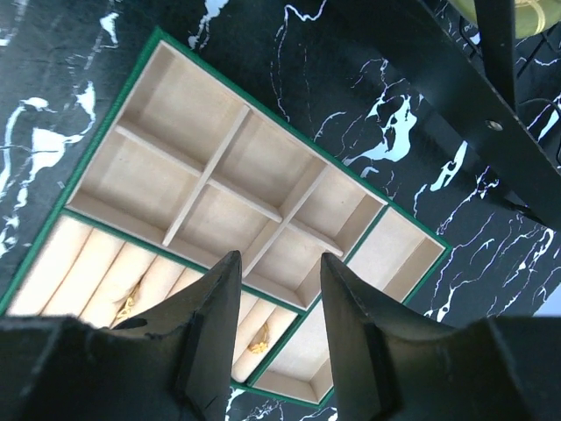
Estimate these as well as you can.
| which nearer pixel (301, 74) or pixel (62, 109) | pixel (62, 109) |
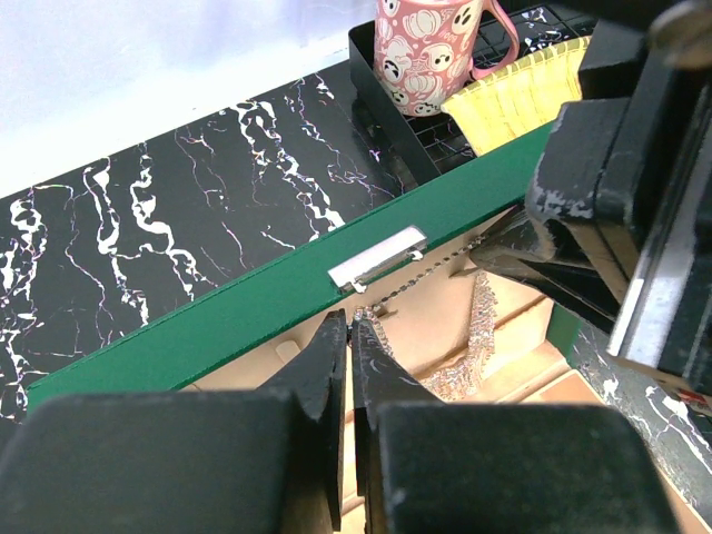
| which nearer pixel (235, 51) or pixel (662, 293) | pixel (662, 293) |
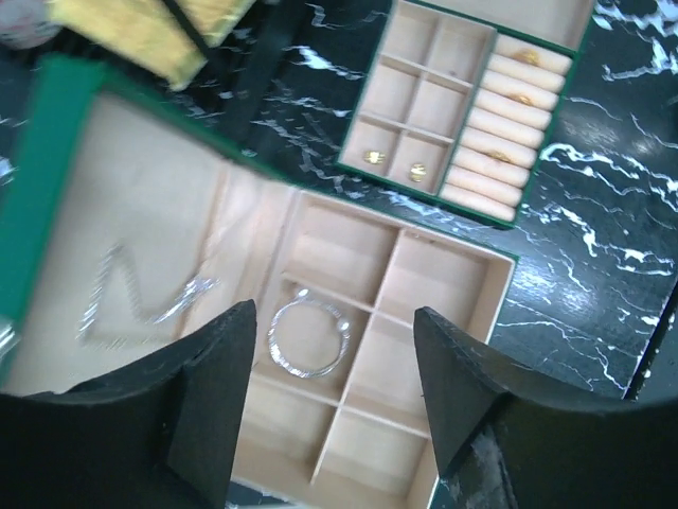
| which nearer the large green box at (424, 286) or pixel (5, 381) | pixel (5, 381) |
